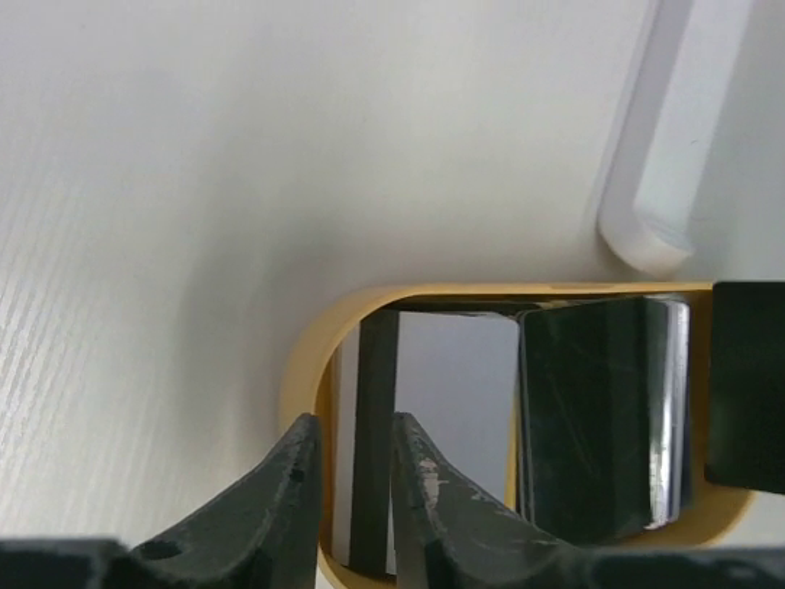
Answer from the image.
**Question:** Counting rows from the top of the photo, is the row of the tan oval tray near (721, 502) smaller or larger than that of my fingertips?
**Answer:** larger

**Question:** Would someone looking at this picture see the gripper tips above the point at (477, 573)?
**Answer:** yes

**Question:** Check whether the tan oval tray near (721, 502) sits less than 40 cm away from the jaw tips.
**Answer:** yes

